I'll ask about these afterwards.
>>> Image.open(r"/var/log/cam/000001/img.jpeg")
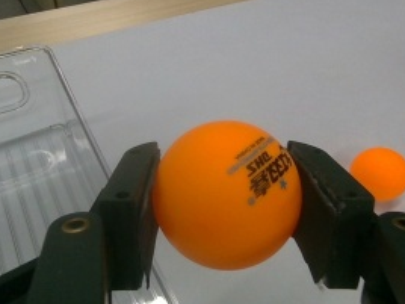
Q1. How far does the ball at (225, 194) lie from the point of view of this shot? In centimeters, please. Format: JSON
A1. {"result_cm": 6.5}

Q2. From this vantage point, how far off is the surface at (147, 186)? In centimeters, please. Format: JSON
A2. {"result_cm": 7.8}

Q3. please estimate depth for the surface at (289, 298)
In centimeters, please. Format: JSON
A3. {"result_cm": 20.4}

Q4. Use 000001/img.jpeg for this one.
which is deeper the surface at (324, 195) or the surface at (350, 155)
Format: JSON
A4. {"result": "surface at (350, 155)"}

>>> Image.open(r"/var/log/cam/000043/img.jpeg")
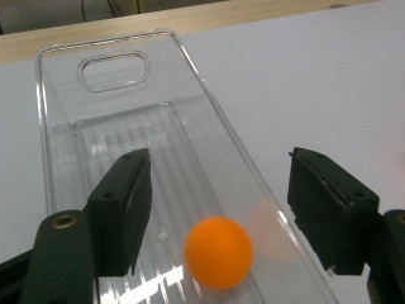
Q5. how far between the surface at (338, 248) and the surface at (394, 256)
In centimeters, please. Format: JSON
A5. {"result_cm": 1.5}

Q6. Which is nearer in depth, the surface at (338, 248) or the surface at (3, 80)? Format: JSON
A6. {"result": "surface at (338, 248)"}

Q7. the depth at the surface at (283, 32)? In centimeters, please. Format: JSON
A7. {"result_cm": 35.5}

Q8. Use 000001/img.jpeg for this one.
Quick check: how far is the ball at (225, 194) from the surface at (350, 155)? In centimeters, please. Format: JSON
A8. {"result_cm": 24.9}

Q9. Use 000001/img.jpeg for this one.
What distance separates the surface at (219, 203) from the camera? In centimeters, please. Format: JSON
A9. {"result_cm": 6.5}

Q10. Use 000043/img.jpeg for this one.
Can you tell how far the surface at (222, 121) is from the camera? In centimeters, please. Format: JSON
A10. {"result_cm": 15.9}

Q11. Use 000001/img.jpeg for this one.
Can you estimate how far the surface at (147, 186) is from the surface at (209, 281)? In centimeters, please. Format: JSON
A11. {"result_cm": 14.5}

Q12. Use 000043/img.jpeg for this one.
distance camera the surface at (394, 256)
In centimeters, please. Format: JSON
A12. {"result_cm": 5.9}

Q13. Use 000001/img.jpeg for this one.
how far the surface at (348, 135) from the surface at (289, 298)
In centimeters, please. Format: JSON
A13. {"result_cm": 16.0}

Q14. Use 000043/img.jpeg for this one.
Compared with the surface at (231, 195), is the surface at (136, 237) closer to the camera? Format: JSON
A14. {"result": true}

